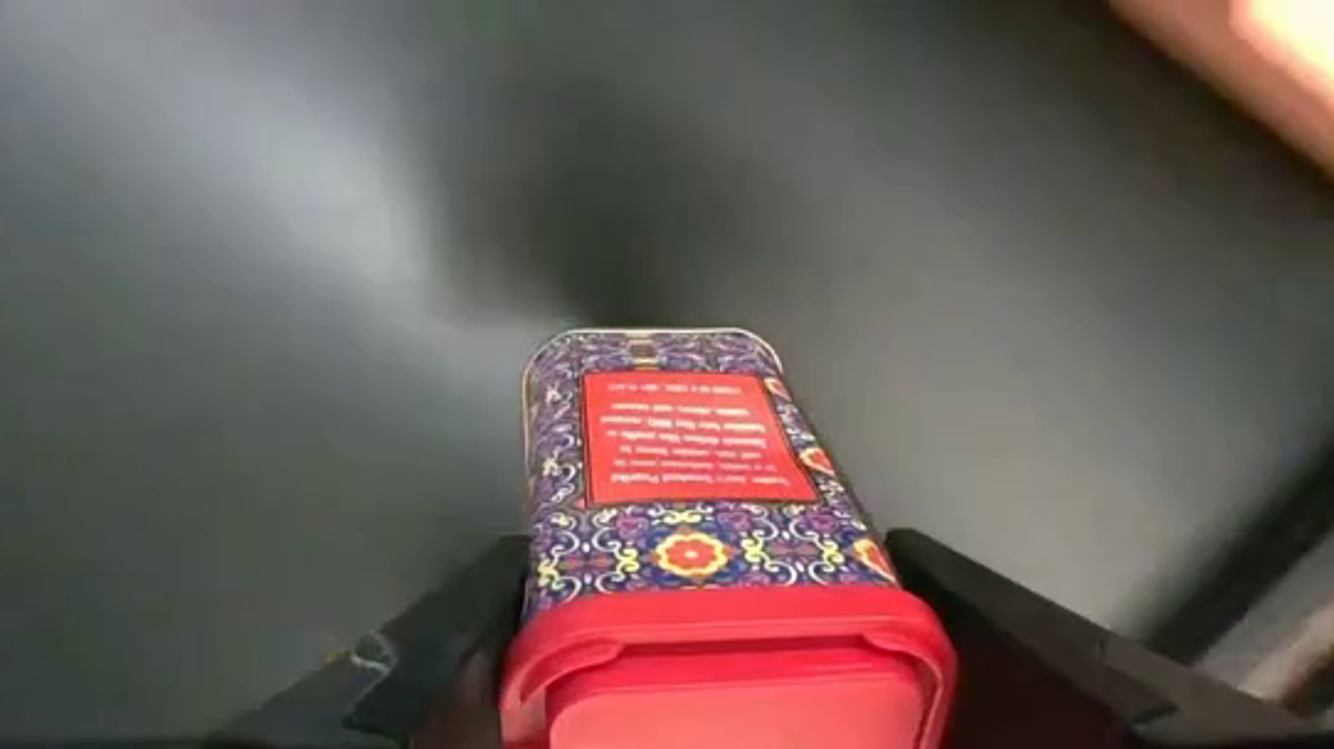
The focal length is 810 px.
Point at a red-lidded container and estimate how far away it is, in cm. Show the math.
Pixel: (731, 676)
Edges: (526, 608), (925, 608)
Apparent size = 925 - 526 = 399 px
True size ≈ 4.0 cm
Depth = focal length * true size / apparent size = 810 * 4.0 / 399 = 8.1 cm
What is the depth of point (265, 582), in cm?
24.3
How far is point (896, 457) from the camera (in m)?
0.233
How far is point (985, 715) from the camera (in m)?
0.080
